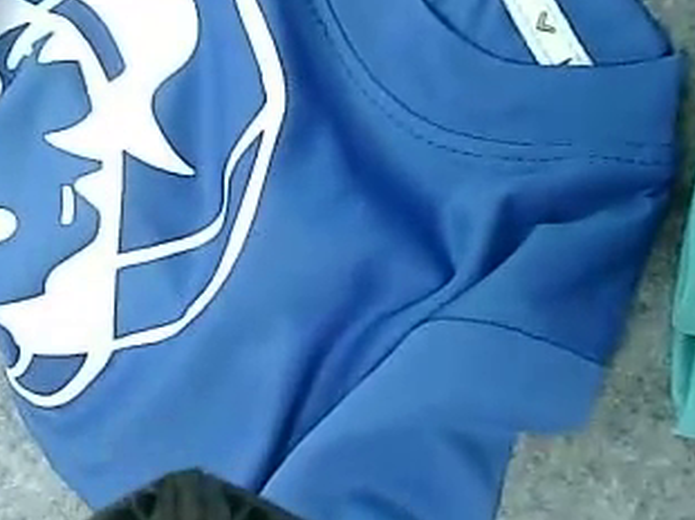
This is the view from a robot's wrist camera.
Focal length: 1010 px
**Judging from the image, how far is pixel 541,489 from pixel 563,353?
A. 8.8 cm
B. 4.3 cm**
B.

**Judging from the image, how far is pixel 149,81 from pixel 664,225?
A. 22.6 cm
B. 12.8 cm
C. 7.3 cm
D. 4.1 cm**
B.

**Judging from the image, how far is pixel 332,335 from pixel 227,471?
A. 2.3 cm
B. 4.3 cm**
B.

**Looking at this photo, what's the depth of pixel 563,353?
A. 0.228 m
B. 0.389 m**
A.

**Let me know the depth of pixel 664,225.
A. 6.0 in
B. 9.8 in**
B.

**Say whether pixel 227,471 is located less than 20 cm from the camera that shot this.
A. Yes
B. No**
B.

